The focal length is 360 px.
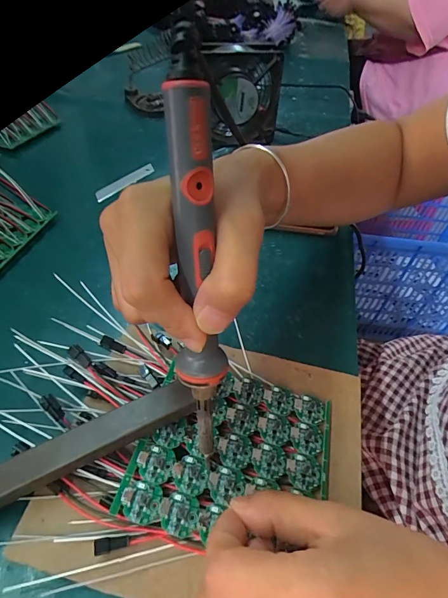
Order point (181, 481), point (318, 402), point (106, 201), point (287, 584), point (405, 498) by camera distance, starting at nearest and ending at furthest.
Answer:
point (287, 584) → point (181, 481) → point (318, 402) → point (405, 498) → point (106, 201)

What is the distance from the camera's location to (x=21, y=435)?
24.0 centimetres

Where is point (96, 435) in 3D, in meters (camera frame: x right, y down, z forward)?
(-0.077, 0.082, 0.219)

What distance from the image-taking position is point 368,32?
7.248ft

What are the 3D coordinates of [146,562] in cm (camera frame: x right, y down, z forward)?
(-4.3, 14.6, 20.1)

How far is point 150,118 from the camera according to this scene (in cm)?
61.2

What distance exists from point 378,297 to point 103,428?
98.0 cm

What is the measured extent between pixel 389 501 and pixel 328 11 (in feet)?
3.60

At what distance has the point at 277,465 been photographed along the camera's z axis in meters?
0.23

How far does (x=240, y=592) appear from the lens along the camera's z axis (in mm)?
136

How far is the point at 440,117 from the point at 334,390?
23.0 centimetres

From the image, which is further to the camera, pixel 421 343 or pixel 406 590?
pixel 421 343

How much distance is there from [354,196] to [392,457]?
0.24 meters

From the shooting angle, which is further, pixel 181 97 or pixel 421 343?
pixel 421 343

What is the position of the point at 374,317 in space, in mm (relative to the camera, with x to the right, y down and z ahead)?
(460, 55, 1108)

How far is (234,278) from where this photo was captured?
15.7 centimetres

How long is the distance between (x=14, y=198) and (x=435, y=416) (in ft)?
1.61

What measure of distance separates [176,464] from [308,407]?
0.10 meters

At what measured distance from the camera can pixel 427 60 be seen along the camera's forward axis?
97.7 centimetres

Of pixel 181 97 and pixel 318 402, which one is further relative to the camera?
pixel 318 402

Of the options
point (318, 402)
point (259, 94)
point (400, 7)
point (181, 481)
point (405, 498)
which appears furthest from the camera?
point (400, 7)

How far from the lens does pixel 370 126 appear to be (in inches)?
12.97

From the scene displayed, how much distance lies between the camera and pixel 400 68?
1.03 m
